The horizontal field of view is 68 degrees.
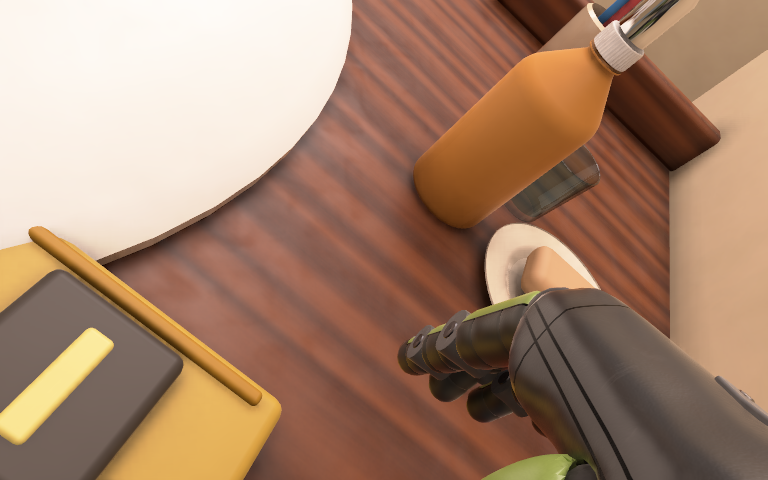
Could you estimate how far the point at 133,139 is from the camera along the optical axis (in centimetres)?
30.1

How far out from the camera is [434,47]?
0.621 meters

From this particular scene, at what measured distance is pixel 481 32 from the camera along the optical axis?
70.9 centimetres

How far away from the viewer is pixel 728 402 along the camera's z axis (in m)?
0.091

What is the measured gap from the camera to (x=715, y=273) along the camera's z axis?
0.615m

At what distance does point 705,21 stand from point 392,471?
194.8 cm

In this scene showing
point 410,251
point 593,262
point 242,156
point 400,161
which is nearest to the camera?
point 242,156

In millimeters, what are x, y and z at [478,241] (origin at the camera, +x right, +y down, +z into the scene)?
(82, 1, 494)

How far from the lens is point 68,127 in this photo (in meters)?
0.279

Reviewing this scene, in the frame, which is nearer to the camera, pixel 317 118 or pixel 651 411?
pixel 651 411

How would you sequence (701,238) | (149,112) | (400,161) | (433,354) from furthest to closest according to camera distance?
(701,238) → (400,161) → (149,112) → (433,354)

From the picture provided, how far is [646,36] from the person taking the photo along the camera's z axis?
35.8 centimetres

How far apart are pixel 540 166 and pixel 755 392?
272mm

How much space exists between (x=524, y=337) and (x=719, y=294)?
558 mm

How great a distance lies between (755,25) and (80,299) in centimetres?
208.2

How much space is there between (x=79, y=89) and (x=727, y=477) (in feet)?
1.016

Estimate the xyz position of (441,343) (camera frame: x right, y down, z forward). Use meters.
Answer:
(0.018, 0.033, 0.181)

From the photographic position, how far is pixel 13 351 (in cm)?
22.3

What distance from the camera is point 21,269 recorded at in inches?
9.85

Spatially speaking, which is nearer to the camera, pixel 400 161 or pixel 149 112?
pixel 149 112

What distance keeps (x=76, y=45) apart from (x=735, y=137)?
78.8 centimetres

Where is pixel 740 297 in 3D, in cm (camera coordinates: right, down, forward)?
(35.0, 5.6, 56.3)

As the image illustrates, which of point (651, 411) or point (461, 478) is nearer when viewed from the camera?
point (651, 411)
